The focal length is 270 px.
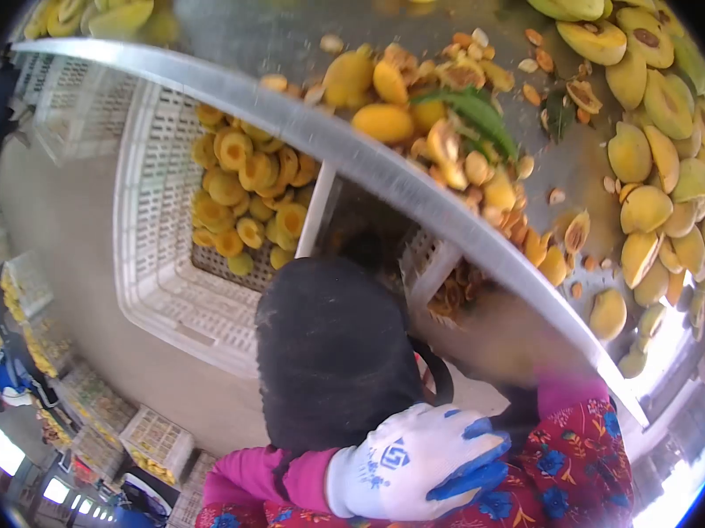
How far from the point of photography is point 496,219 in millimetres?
151

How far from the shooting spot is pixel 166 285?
53.1 cm

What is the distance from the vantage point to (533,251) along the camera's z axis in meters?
0.16

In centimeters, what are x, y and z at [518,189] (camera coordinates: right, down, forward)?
(12.2, -5.6, 16.7)

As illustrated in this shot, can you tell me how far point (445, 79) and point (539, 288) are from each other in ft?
0.49

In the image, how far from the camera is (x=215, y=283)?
2.018ft

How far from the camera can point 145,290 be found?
452 mm

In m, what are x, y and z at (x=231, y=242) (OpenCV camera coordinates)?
(-0.285, -0.052, 0.593)

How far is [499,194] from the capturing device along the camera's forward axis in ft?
0.49

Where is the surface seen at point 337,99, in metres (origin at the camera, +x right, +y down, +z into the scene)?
(-0.009, -0.107, 0.152)

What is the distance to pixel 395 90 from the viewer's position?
0.445ft

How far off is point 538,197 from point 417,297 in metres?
0.21

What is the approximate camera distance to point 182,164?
0.46m

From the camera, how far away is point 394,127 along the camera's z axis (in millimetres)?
144
